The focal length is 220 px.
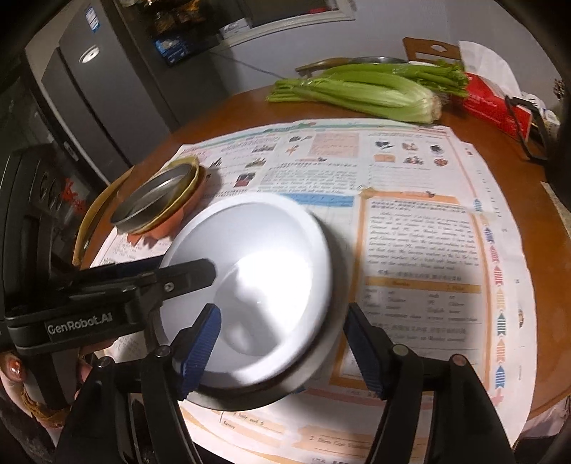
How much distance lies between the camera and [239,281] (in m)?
0.148

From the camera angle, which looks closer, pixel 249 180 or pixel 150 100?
pixel 249 180

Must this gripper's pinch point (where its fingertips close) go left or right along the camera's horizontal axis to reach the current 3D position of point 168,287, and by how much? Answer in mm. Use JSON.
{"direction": "left", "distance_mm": 67}

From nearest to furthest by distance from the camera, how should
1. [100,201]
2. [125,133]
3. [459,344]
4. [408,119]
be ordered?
1. [459,344]
2. [408,119]
3. [100,201]
4. [125,133]

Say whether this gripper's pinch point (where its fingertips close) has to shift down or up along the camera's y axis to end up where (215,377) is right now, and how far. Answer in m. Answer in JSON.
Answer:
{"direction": "down", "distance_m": 0.027}

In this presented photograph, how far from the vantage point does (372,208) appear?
18.1 cm

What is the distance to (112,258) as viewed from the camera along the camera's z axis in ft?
0.887

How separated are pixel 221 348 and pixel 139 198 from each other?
288 millimetres

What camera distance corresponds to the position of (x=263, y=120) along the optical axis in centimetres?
38.4

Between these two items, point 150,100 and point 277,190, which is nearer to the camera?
point 277,190

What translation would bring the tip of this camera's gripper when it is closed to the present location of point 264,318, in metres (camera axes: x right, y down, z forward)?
(-0.012, 0.006, 0.001)

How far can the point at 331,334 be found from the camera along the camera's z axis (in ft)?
0.311

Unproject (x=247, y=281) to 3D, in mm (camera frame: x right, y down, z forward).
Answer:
(-24, 22, 145)

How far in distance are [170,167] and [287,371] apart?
1.084 feet

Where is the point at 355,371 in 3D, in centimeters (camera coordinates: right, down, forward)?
(4.5, 7.6, 11.6)

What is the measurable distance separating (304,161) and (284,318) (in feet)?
0.631

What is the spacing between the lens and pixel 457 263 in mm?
128

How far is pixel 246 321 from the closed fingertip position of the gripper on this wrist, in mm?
28

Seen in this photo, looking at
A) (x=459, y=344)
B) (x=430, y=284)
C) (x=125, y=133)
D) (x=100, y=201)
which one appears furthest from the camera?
(x=125, y=133)

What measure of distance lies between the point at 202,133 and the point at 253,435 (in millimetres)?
568

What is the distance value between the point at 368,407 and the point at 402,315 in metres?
0.064

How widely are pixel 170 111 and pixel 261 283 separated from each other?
1084mm

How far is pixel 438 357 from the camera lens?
102mm

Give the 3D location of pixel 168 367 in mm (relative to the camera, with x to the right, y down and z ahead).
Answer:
(-43, 44, 66)

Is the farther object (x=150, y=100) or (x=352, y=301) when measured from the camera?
(x=150, y=100)

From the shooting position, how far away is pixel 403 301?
130 millimetres

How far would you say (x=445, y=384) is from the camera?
5.3cm
